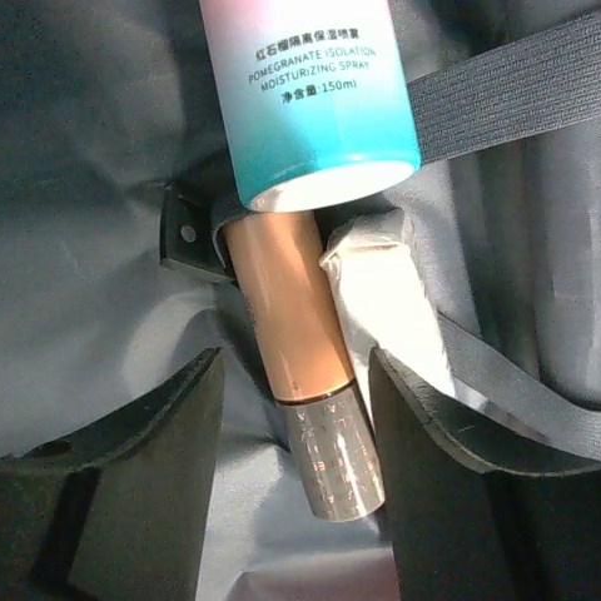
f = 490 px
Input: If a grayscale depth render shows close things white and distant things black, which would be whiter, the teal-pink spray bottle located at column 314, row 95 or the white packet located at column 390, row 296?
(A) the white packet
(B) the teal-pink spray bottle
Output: B
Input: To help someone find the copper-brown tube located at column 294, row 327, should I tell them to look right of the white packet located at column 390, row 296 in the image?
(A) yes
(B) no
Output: B
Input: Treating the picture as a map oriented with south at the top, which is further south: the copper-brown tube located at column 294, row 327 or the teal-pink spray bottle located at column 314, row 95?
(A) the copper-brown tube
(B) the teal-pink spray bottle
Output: B
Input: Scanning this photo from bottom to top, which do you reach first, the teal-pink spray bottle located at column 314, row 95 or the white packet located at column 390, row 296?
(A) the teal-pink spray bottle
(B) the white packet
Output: B
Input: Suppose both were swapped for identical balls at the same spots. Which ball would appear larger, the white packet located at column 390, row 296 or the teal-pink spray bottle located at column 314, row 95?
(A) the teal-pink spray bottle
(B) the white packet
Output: A
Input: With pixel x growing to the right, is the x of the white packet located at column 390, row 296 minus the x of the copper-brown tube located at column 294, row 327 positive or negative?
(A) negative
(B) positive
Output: B
